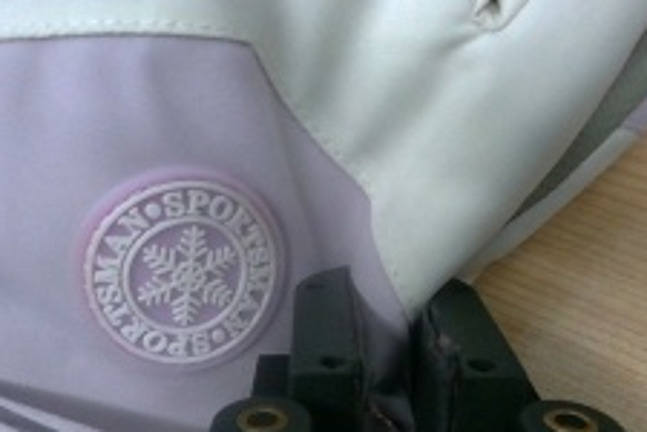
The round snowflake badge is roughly 1.0 inches across.
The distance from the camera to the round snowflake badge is 3.4 inches.
